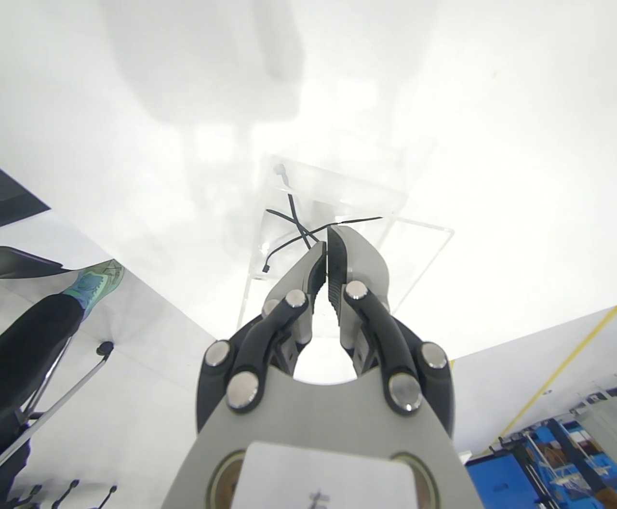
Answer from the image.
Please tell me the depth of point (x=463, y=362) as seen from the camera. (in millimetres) approximately 1944 millimetres
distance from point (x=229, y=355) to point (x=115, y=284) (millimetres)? approximately 1141 millimetres
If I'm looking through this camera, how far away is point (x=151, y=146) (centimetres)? approximately 10.6 centimetres
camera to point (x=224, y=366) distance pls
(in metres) approximately 0.065 metres
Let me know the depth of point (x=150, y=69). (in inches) approximately 3.6 inches
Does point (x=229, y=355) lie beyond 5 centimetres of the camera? yes
